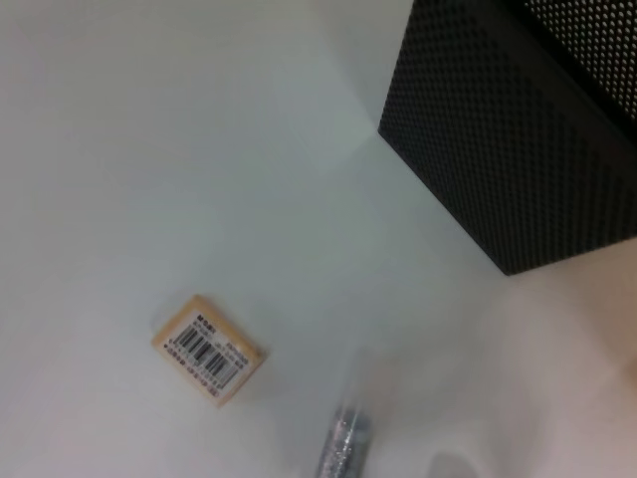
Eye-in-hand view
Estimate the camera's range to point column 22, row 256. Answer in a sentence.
As far as I can tell, point column 22, row 256 is 8.3in from the camera.
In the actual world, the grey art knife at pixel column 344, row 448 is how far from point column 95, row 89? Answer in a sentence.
The distance separating the grey art knife at pixel column 344, row 448 and point column 95, row 89 is roughly 6.1in.
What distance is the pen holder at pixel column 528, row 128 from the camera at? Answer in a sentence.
In this image, the depth of the pen holder at pixel column 528, row 128 is roughly 5.1in.
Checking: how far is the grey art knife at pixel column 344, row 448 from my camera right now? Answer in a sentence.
From where the picture was taken, the grey art knife at pixel column 344, row 448 is about 7.8in away.
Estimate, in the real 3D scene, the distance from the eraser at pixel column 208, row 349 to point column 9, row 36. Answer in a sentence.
The real-world distance between the eraser at pixel column 208, row 349 and point column 9, row 36 is approximately 5.4in.
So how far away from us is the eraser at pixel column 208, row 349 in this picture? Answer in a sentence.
The eraser at pixel column 208, row 349 sits 7.9in from the camera.
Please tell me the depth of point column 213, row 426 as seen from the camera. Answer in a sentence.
Along the camera's viewing axis, point column 213, row 426 is 8.0in out.
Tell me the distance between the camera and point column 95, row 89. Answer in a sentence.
The distance between the lens and point column 95, row 89 is 8.7in.
